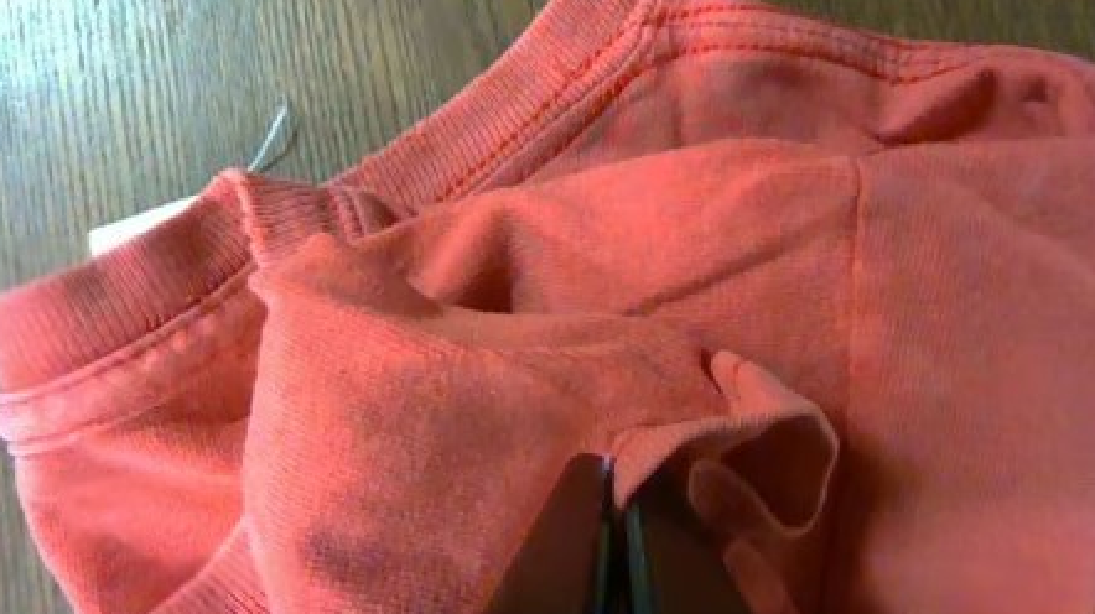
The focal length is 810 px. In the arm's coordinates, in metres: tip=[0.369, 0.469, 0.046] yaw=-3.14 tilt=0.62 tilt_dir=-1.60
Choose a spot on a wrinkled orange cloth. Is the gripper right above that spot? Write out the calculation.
Wrinkled orange cloth: at (761, 251)
Where the gripper would land: (607, 450)
Error right in the picture ≈ 0.020 m
Error up in the picture ≈ 0.031 m
Picture right, in the arm's axes = (cos(yaw), sin(yaw)) = (cos(-3.14), sin(-3.14)) = (-1.000, -0.002)
Picture up, in the arm's axes = (-sin(yaw), cos(yaw)) = (0.002, -1.000)
Move = error right × picture right + error up × picture up = 0.020 × (-1.000, -0.002) + 0.031 × (0.002, -1.000) = (-0.020, -0.031) m
Target = tip + move = (0.369, 0.469) + (-0.020, -0.031) = (0.349, 0.438) m
Length of the move = √((-0.020)² + (-0.031)²) = 0.037 m
Lined up (within 0.02 m)? 0.037 ≥ 0.02, so no
